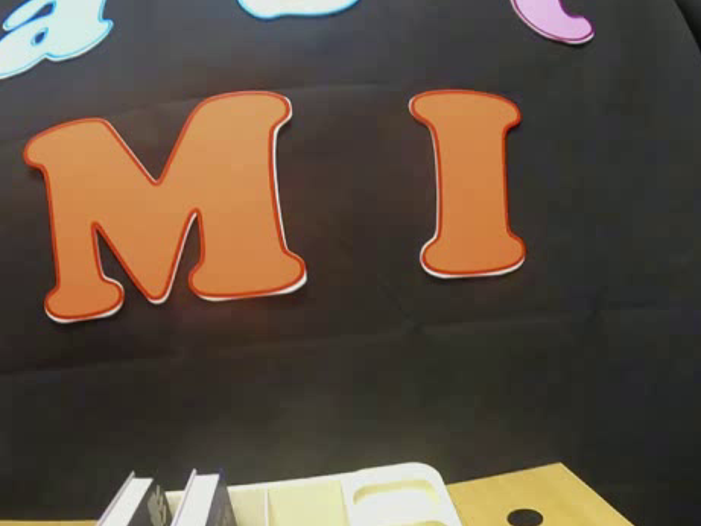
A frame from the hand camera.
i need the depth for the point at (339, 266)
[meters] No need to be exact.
The range from the camera to the point at (339, 266) is 0.63m.
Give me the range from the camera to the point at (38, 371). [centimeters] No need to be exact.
From the lens, the point at (38, 371) is about 59cm away.
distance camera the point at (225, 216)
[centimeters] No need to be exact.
The z-distance from the camera to the point at (225, 216) is 59cm.
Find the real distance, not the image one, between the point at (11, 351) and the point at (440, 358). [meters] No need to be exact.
Between the point at (11, 351) and the point at (440, 358), the distance is 0.63m.
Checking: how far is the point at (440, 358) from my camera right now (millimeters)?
The point at (440, 358) appears at a camera distance of 671mm.
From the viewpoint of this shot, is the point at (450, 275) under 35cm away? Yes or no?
No
